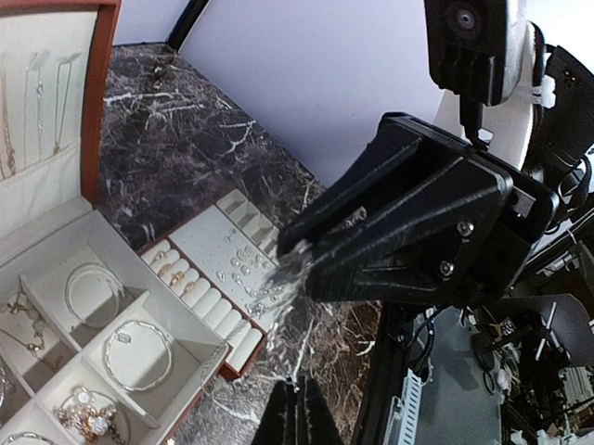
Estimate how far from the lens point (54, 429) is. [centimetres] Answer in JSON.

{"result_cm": 15.2}

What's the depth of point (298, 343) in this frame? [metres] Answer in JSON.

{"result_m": 0.374}

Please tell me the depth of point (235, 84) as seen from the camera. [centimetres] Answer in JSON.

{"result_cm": 69.9}

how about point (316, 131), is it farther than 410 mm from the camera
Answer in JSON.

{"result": true}

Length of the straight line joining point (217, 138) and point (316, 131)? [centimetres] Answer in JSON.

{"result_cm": 24.8}

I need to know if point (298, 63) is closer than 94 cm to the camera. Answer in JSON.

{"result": true}

